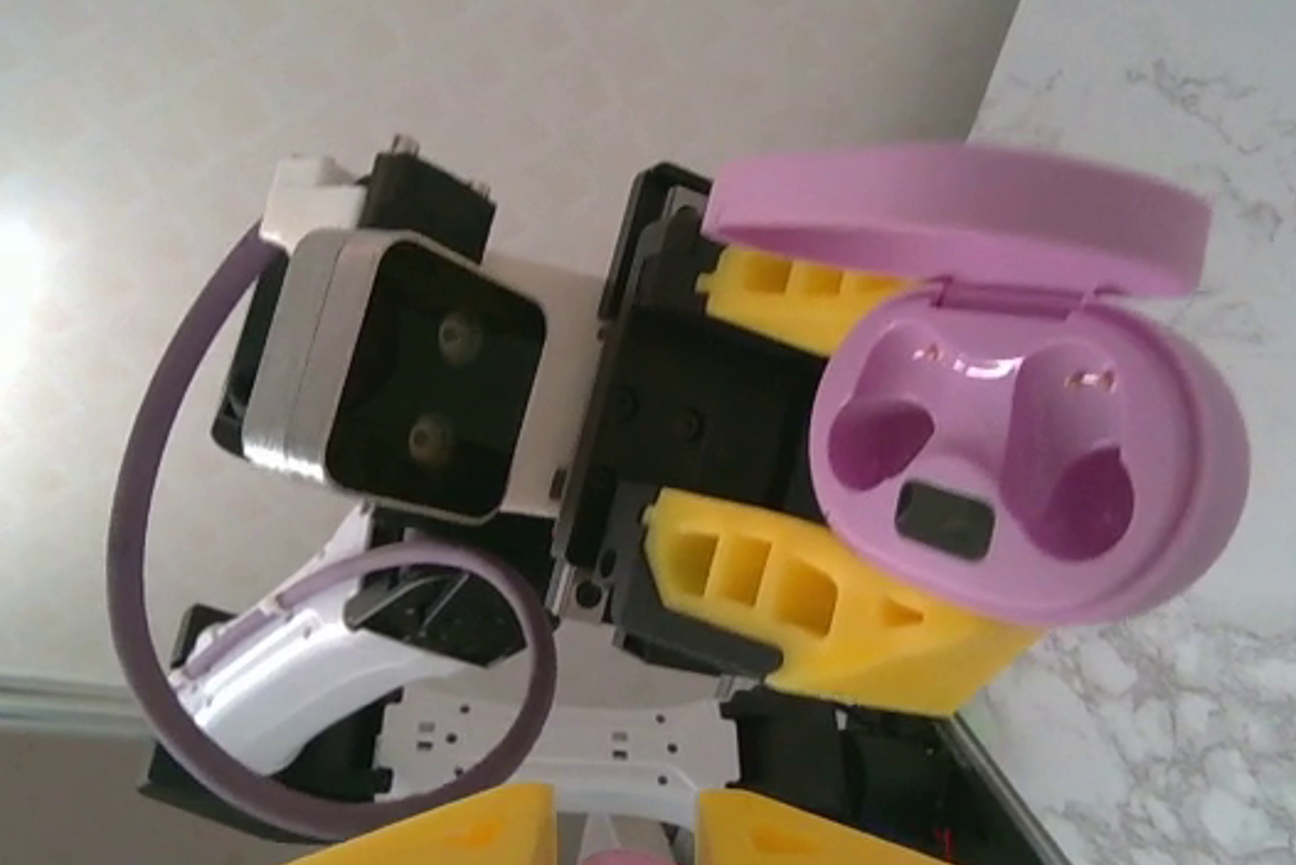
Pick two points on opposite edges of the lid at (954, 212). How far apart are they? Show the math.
Real size ≈ 5.2 cm
Endpoints: (712, 191), (1206, 234)
Size in pixels = sqrt((1206 - 712)^2 + (234 - 191)^2) = 496 px
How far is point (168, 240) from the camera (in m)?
0.66
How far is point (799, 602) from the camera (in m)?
0.15
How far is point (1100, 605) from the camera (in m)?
0.10
